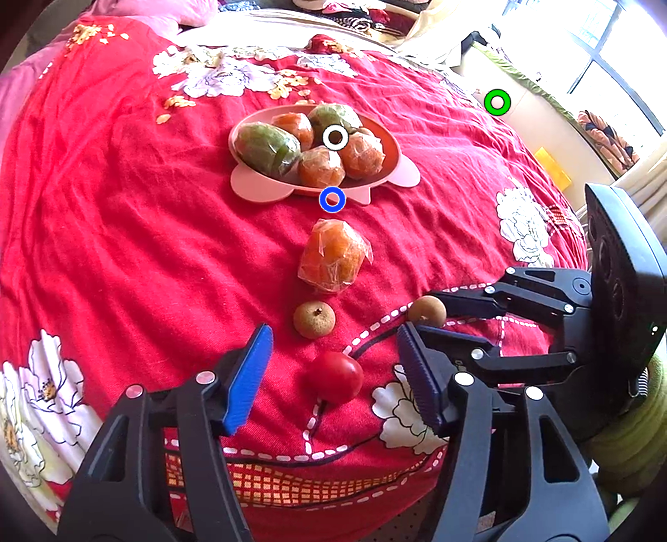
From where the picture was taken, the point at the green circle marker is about 123.9 cm away.
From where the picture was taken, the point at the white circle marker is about 22.0 cm away.
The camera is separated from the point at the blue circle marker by 17.4 cm.
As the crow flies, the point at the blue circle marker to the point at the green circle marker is 190.8 cm.
